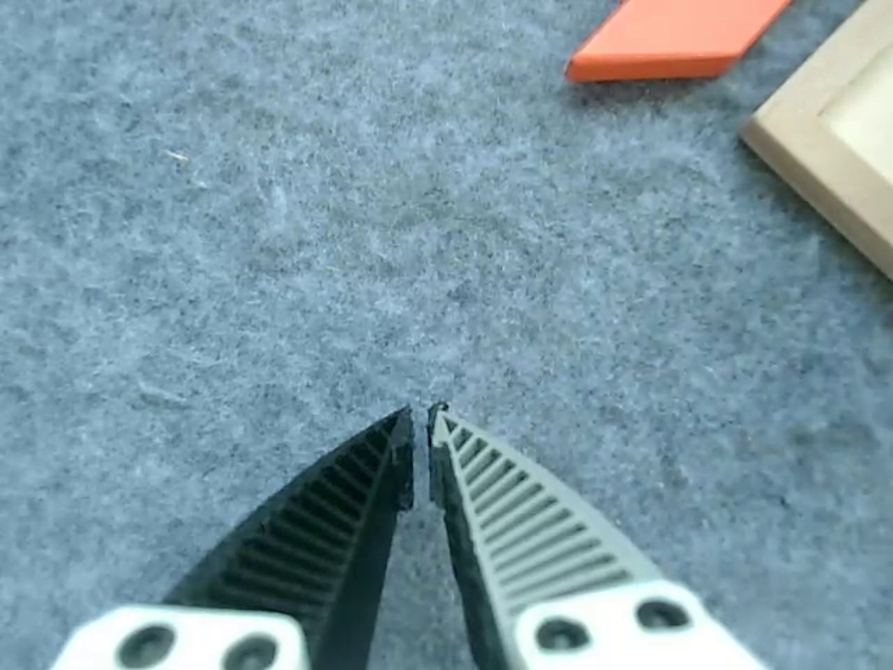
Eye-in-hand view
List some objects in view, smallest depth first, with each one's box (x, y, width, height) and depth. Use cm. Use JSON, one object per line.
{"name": "wooden tray", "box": [742, 0, 151, 279], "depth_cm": 12.6}
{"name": "orange parallelogram block", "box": [566, 0, 225, 82], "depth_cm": 12.7}

